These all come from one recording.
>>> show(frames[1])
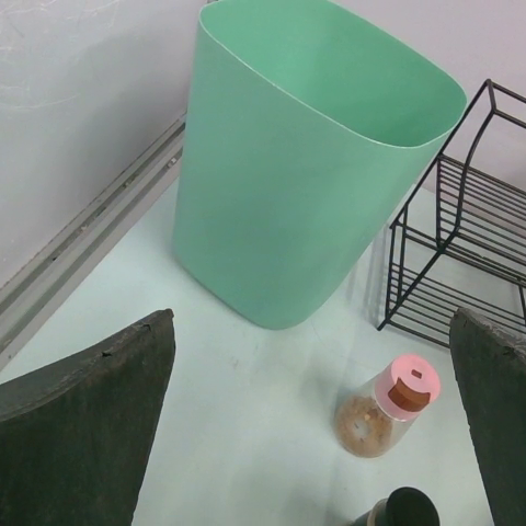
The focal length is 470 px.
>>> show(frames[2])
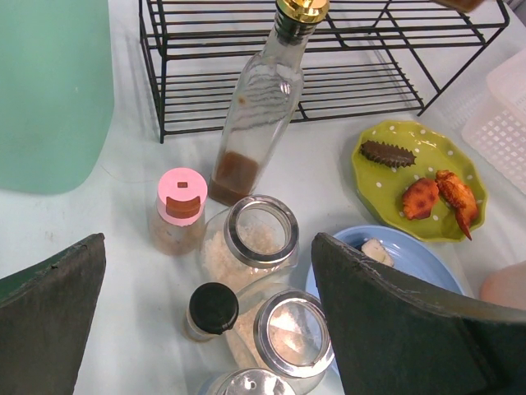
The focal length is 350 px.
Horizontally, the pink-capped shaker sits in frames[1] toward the right.
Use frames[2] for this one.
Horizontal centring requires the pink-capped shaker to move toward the right.
